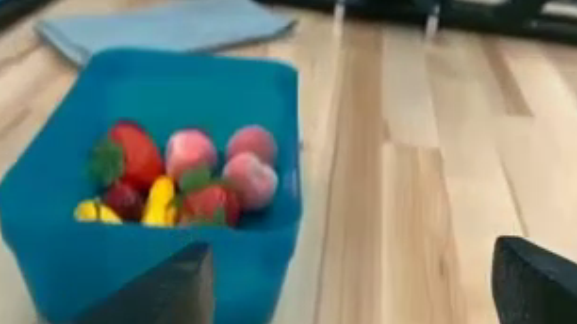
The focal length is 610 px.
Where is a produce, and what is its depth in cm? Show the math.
Location: (253, 179)
Endpoints: (236, 155), (268, 204)
Span in the image = √((268 - 236)² + (204 - 155)²) = 59 px
Physical span ≈ 3.4 cm
Distance from the camera = focal length × physical span / span in the image = 610 × 3.4 / 59 = 35.2 cm
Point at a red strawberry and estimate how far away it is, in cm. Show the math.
Location: (127, 161)
Endpoints: (103, 139), (152, 183)
Span in the image = √((152 - 103)² + (183 - 139)²) = 66 px
Physical span ≈ 3.7 cm
Distance from the camera = focal length × physical span / span in the image = 610 × 3.7 / 66 = 34.2 cm
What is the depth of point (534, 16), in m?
0.70
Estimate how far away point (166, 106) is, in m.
0.41
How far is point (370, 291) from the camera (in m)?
0.32
